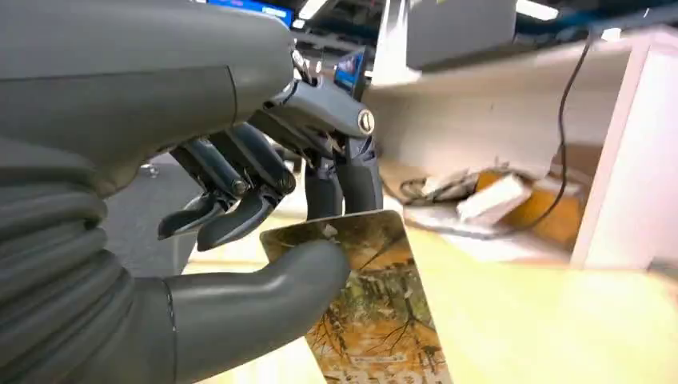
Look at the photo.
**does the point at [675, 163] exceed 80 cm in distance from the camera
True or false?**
false

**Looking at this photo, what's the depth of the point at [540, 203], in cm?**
Roughly 46.2 cm.

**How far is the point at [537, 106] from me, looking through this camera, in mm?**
It's 656 mm away.

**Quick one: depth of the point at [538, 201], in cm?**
Looks like 46.5 cm.

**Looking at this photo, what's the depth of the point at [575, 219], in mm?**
I'd estimate 415 mm.

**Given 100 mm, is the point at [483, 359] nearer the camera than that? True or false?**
false

